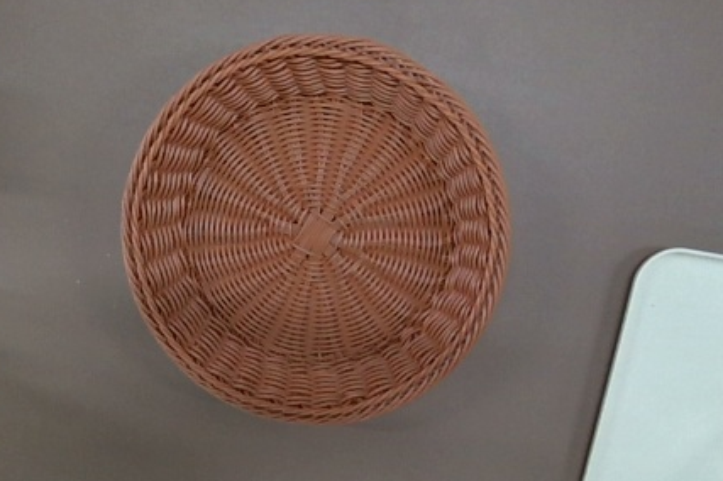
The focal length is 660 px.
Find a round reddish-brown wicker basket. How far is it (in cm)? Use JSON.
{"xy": [317, 222], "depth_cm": 53.1}
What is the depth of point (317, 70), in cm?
48.9
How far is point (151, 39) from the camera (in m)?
0.525
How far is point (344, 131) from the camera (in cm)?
51.7
